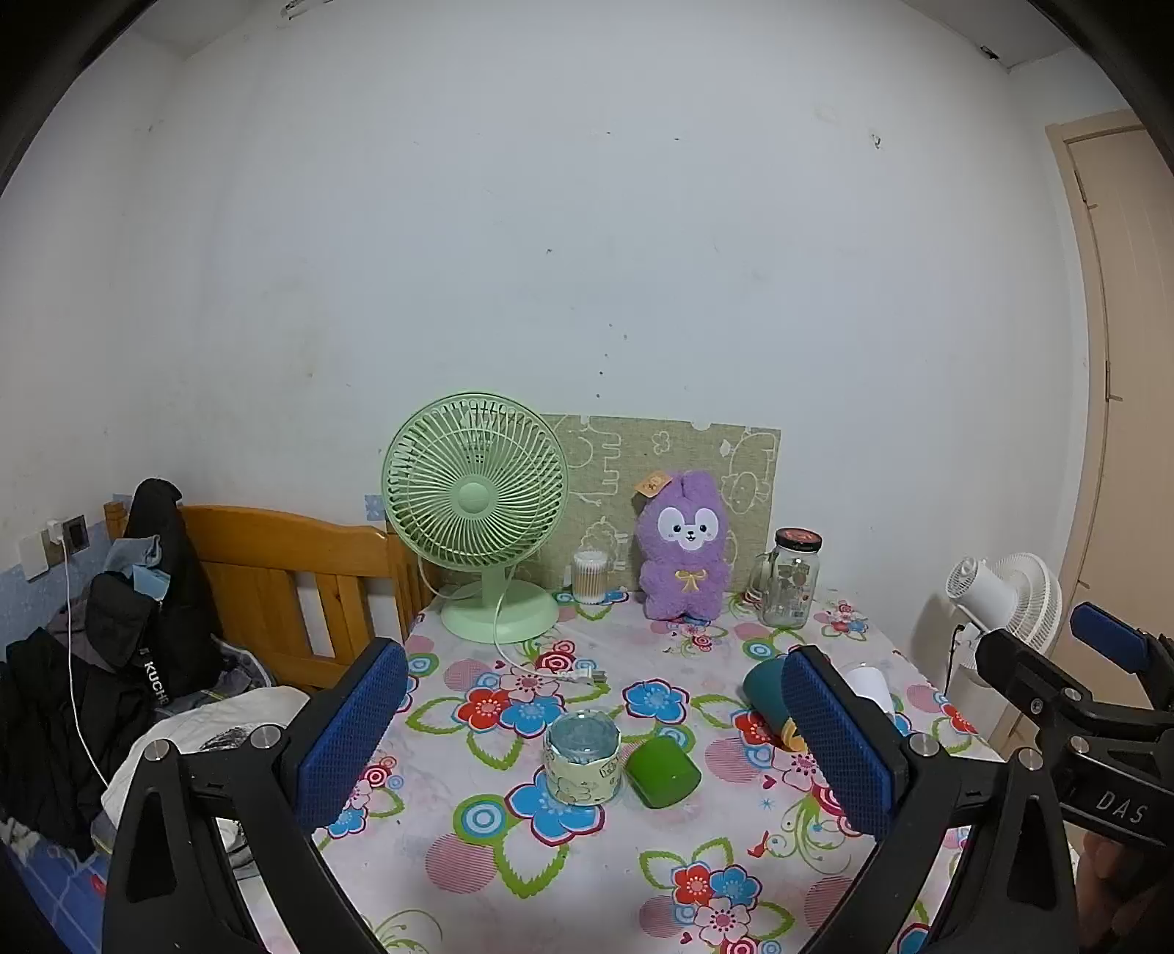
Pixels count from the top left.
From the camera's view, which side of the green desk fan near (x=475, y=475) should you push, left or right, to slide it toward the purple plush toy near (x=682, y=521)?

Left

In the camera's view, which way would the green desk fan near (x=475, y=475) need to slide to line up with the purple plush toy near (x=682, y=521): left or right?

Right

